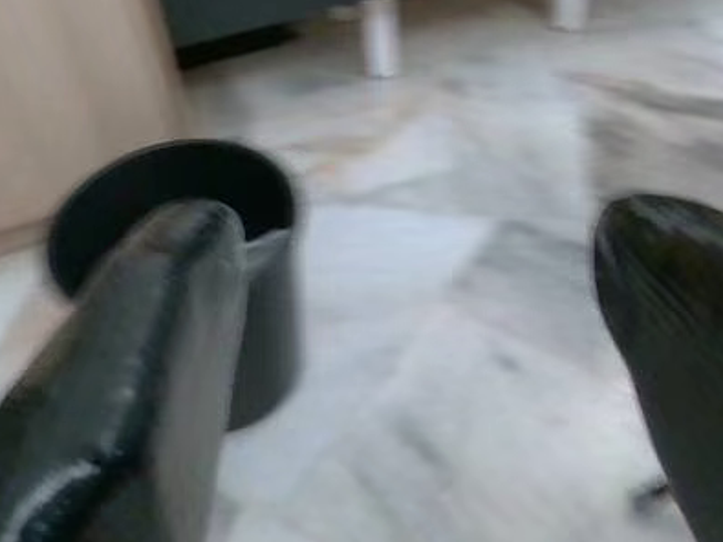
Of the pair the spot at (x=436, y=515) and the spot at (x=685, y=216), the one farther out is the spot at (x=436, y=515).
Of the pair the spot at (x=705, y=169) and the spot at (x=79, y=59), the one farther out is the spot at (x=705, y=169).
The depth of the spot at (x=22, y=66) is 94.3 cm.
The spot at (x=74, y=63) sits 96.1 cm from the camera.
The scene depth at the spot at (x=145, y=26) is 95.9 cm.
Measured in 3D, the distance from the spot at (x=436, y=515) to the spot at (x=145, y=26) is 71.0 cm.
Taking depth into account, the spot at (x=705, y=169) and the spot at (x=685, y=216) are 124.4 cm apart.
